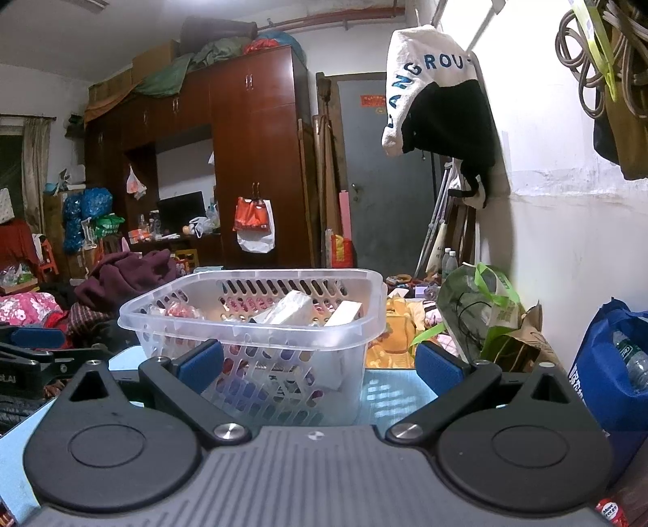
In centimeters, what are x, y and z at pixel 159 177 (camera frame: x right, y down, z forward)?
(-188.8, -110.9, 306.6)

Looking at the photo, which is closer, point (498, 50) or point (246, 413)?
point (246, 413)

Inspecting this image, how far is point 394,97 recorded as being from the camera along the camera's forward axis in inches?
39.51

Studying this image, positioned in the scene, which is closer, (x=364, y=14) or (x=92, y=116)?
(x=364, y=14)

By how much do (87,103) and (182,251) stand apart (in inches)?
102.84

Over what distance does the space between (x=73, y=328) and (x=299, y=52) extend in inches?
112.86

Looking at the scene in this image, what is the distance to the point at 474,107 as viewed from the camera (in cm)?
100.9

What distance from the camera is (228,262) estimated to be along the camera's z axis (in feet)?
8.54

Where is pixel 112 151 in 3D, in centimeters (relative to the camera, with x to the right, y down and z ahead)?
(-230.8, -134.4, 258.0)

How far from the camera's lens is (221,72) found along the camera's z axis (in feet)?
7.19

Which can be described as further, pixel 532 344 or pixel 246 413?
pixel 532 344

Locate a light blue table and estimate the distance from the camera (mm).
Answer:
(389, 389), 342 mm

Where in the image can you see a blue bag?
(612,365)

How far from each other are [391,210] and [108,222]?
2824mm

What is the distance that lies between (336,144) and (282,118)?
0.60 m

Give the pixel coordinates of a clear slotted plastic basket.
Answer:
(255, 320)

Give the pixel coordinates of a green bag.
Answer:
(482, 304)

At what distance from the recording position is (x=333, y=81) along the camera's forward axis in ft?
8.33

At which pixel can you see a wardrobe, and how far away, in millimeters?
[251, 162], 2369 millimeters

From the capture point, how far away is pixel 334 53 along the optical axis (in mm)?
2489

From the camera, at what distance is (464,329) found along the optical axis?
91.3 cm

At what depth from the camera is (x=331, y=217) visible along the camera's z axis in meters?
2.67
